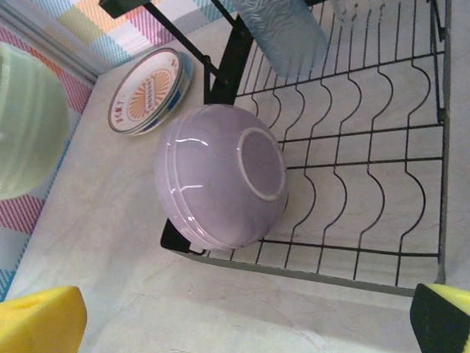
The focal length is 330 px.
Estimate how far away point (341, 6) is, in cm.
43.9
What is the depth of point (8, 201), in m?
0.757
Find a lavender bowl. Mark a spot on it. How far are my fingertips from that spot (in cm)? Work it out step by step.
Where the fingertips would meet: at (247, 302), depth ~ 9.3 cm
Lavender bowl: at (221, 176), depth ~ 28.5 cm
Ahead = object depth - fingertip depth = 28.5 - 9.3 = 19.2 cm
Right of the fingertips ~ -1.9 cm
Down from the fingertips ~ -3.6 cm
Total distance = sqrt(ahead**2 + right**2 + down**2) = sqrt(19.2**2 + (-1.9)**2 + (-3.6)**2) = 19.6 cm
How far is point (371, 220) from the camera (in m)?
0.336
